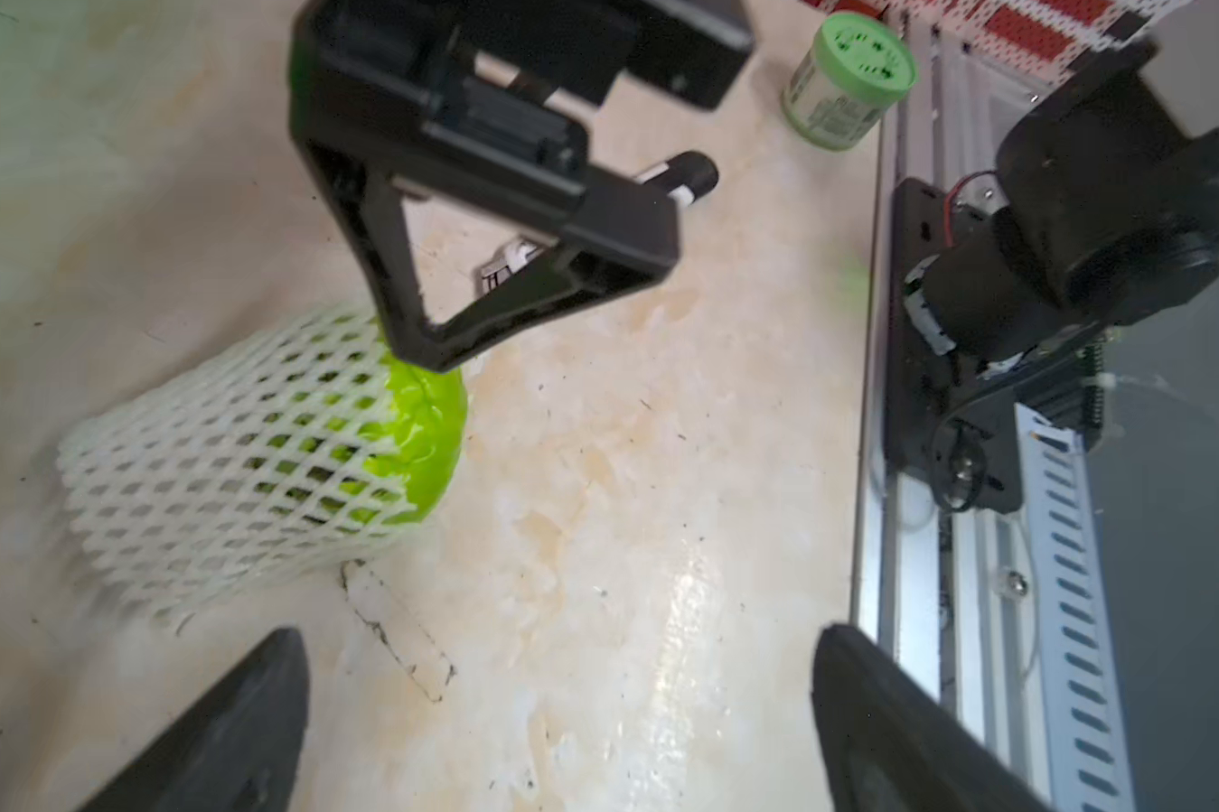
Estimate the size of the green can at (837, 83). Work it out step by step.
True size ≈ 8.4 cm
Edges: (794, 127), (890, 32)
Size in the image = √((890 - 794)² + (127 - 32)²) = 135 px
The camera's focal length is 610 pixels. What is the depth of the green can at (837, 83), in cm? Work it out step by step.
Depth = focal length · true size / size in the image = 610 · 8.4 / 135 = 38.0 cm
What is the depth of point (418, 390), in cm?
18.9
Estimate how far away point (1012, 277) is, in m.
0.285
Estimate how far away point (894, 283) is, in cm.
35.8
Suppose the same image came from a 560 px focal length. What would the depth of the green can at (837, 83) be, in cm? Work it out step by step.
Depth = focal length · true size / size in the image = 560 · 8.4 / 135 = 34.8 cm
